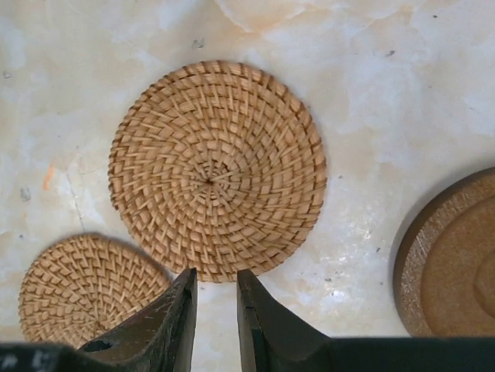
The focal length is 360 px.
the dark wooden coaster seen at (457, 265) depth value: 16.5 cm
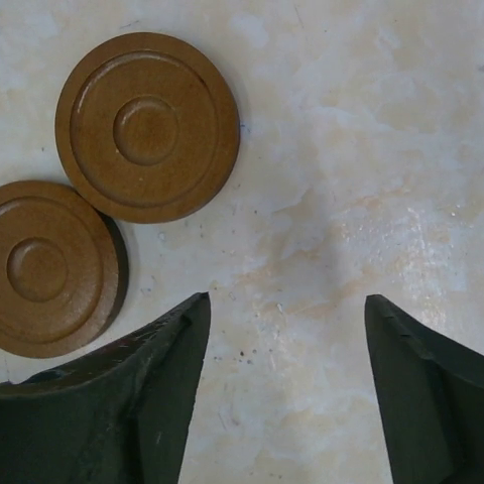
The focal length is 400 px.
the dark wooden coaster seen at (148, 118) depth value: 22.9 cm
